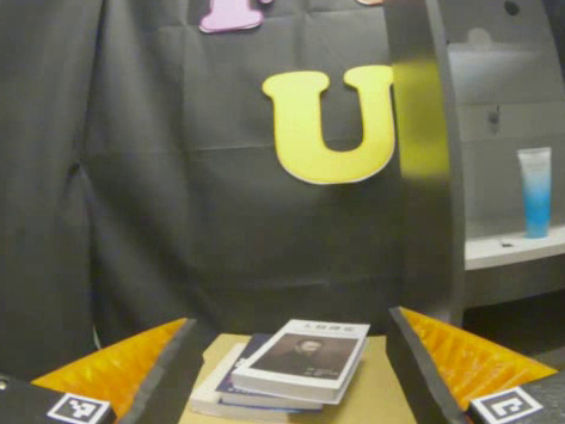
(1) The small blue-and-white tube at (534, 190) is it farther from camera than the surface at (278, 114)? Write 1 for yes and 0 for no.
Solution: 0
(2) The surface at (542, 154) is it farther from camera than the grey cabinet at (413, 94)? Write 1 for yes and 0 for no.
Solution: 0
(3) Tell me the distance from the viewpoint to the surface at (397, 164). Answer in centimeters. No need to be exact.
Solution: 91
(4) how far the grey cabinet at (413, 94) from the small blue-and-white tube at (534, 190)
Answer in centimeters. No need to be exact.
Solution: 25
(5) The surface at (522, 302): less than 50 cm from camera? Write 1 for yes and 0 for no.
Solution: 0
